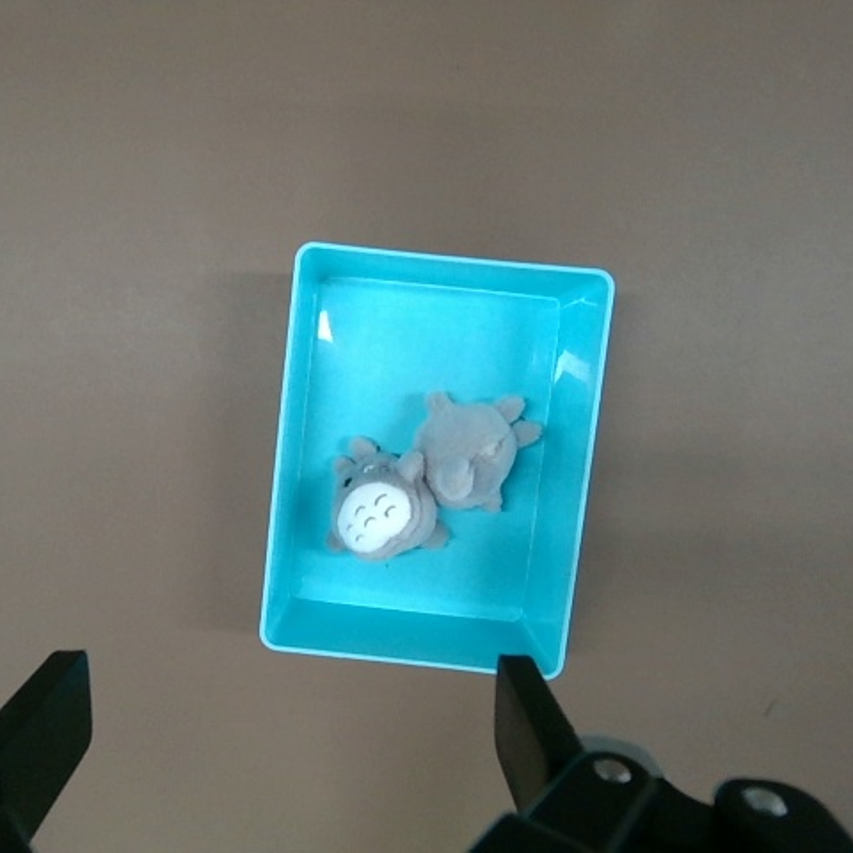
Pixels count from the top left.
Determine if the end effector, advanced 70 cm along its pointing direction, would still be short of the pale grey plush toy at 384,516. (Y/N) Answer: N
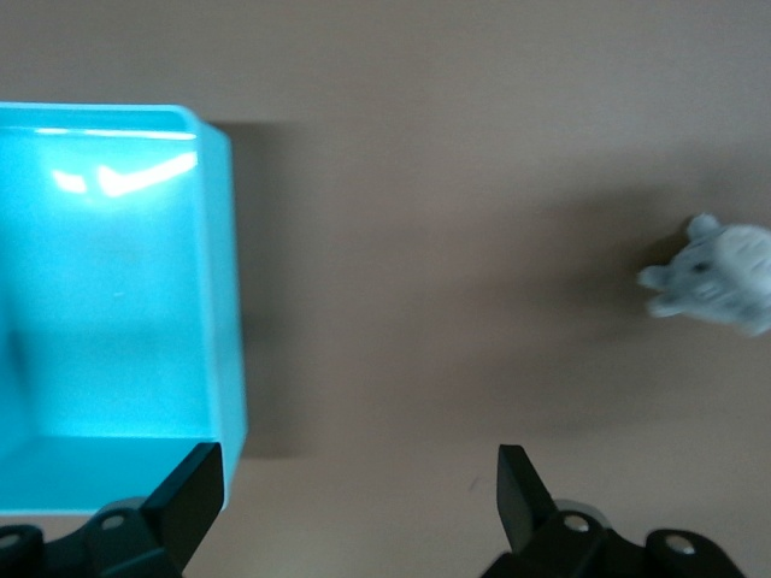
Determine if the end effector, advanced 10 cm along its pointing direction, would still be short of the blue container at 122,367. (Y/N) Answer: Y
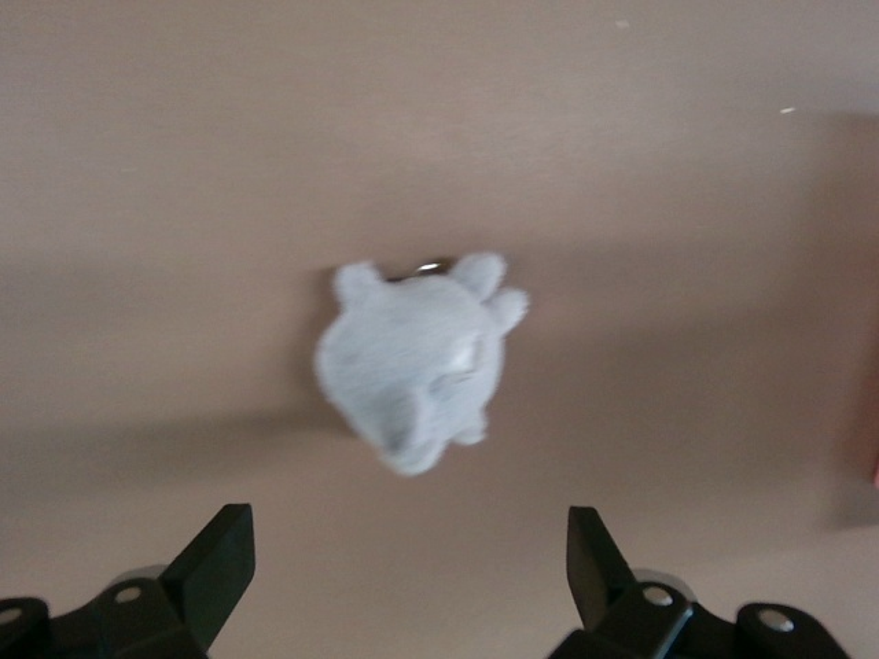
Determine if the end effector, advanced 17 cm along its pointing direction, would still be short of the pale grey plush toy. (Y/N) Answer: N
